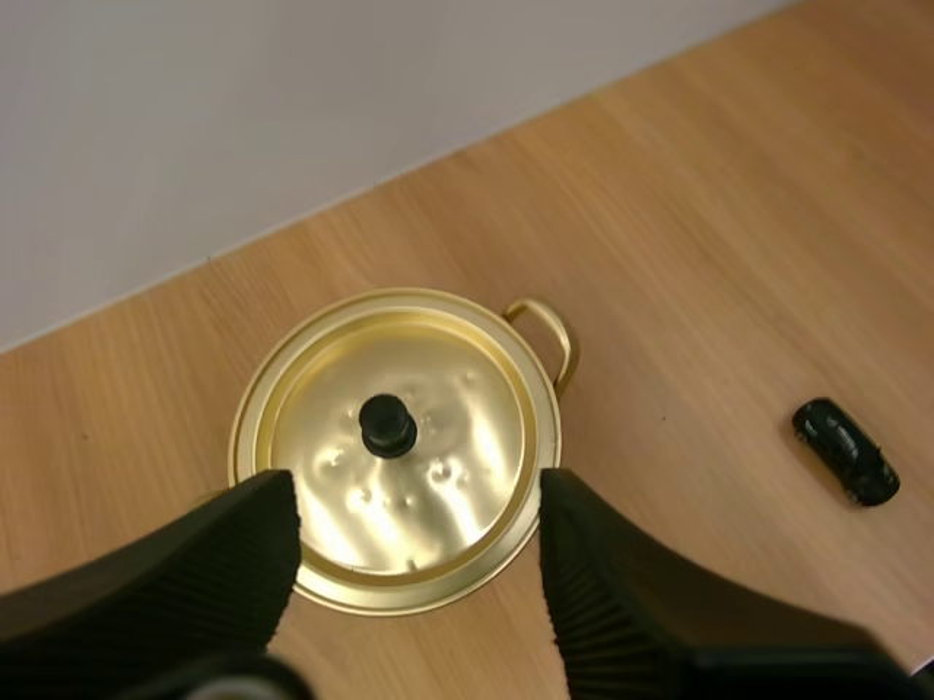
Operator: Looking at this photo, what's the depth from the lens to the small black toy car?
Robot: Approx. 32.2 cm.
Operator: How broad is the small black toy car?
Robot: Approx. 2.8 cm.
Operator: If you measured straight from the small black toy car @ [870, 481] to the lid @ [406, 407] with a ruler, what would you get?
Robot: Approx. 26.8 cm.
